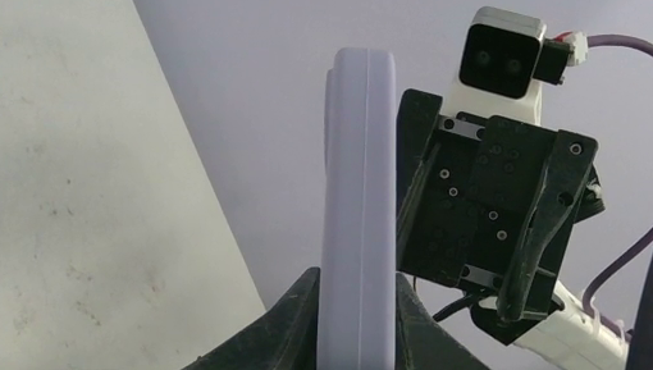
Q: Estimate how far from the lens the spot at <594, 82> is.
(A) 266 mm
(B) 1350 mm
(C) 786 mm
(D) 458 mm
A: C
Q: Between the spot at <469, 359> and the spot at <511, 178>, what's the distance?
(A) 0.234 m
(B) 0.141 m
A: A
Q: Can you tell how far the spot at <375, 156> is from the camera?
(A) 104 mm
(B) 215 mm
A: A
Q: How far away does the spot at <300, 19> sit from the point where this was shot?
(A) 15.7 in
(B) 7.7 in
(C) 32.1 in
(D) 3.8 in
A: C
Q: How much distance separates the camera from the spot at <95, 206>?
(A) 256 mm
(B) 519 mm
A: B
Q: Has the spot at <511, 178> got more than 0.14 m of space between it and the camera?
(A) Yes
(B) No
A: A
